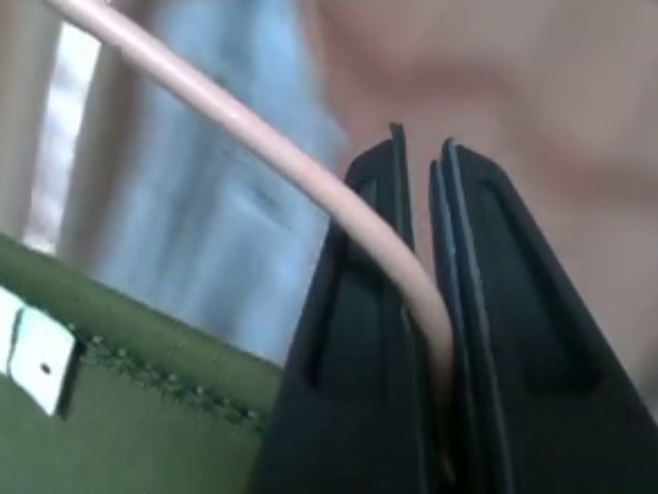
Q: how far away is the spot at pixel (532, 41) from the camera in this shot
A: About 67.4 cm
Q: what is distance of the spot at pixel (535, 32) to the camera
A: About 66.8 cm
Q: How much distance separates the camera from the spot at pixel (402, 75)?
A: About 71.0 cm
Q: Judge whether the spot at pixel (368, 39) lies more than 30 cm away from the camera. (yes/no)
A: Yes
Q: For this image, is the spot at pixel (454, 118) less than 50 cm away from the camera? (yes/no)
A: No
